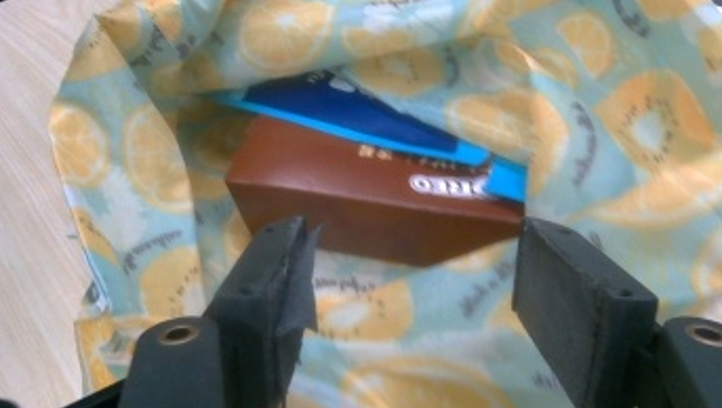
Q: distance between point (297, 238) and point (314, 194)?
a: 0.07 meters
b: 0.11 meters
b

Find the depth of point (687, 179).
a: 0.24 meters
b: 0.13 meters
b

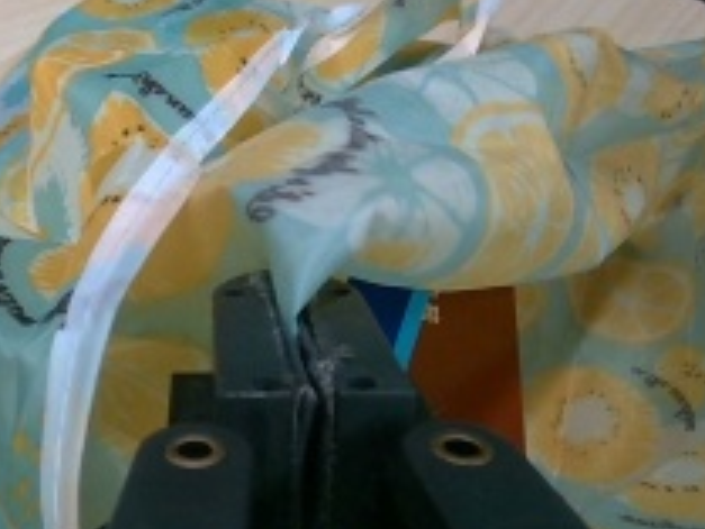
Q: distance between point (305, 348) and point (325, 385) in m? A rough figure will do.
0.01 meters

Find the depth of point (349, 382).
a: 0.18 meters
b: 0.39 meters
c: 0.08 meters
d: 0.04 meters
c

